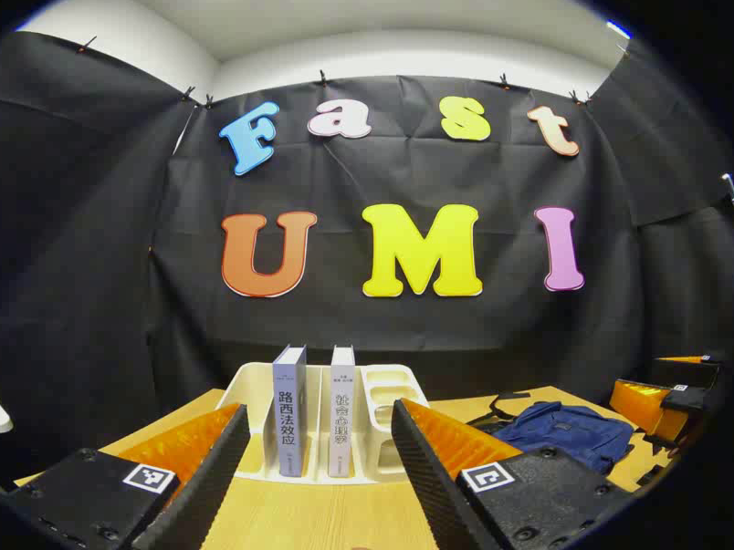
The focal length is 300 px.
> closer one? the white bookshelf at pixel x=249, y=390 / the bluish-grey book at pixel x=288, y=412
the bluish-grey book
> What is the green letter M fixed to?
The M is yellow; it's on a black cloth backdrop.
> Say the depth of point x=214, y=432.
9.7 centimeters
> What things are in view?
Colourful letters, black backdrop, two books, white divided holder, wooden table, dark blue fabric item, orange and black gripper fingers.
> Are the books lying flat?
No, they're standing upright.
